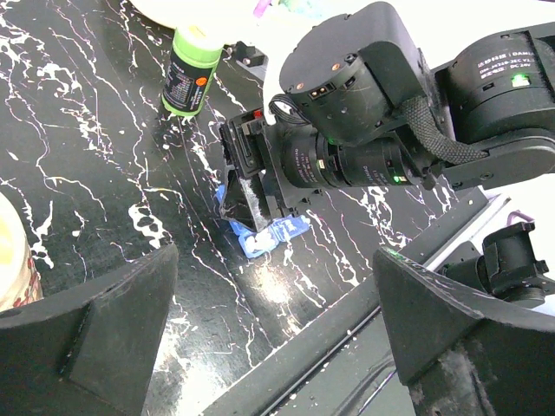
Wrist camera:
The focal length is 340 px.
The camera is separated from the green pill bottle by 33.7 centimeters.
From the image, the width of the green pill bottle is estimated at 4.7 centimeters.
